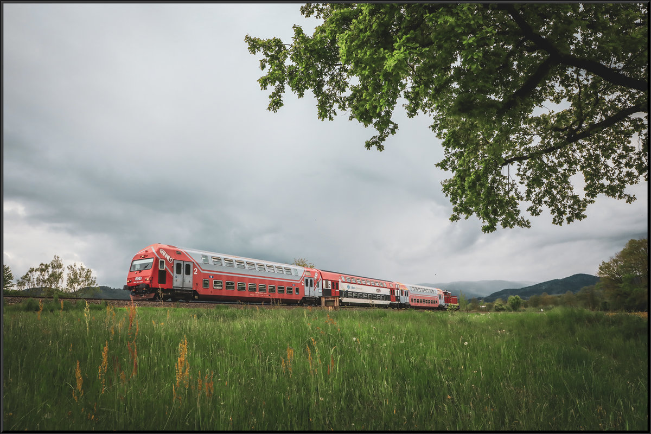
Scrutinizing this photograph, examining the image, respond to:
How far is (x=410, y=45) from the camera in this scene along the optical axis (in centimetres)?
728

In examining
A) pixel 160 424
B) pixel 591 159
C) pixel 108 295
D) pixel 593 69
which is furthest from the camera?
pixel 108 295

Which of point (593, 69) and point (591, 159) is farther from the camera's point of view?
point (591, 159)

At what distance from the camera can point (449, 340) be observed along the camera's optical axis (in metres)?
6.55

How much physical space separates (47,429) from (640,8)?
17.5 m

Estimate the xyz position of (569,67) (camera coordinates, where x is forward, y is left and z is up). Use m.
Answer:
(11.95, -9.19, 5.63)

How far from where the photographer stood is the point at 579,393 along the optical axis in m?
3.89

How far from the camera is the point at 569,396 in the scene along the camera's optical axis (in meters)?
3.64

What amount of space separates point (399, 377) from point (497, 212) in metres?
9.40

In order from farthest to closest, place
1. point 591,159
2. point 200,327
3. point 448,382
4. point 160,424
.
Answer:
point 591,159
point 200,327
point 448,382
point 160,424

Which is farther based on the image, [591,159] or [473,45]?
[591,159]

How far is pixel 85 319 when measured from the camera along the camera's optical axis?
625 cm

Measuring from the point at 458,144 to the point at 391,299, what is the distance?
32.6 metres

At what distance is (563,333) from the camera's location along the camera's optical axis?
9.98m

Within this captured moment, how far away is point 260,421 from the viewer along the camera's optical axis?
2787 millimetres

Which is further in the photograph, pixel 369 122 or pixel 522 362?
pixel 369 122

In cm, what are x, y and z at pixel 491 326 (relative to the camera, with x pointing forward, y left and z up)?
(1111, -583, -385)

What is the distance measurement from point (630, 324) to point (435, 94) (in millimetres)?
9878

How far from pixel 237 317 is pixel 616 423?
9051mm

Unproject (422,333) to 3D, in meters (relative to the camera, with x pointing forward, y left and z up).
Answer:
(7.59, -2.33, -2.80)

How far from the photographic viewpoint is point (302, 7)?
40.5 feet

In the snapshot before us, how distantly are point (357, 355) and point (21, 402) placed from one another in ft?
12.4

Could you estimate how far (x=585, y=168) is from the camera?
14.2 meters
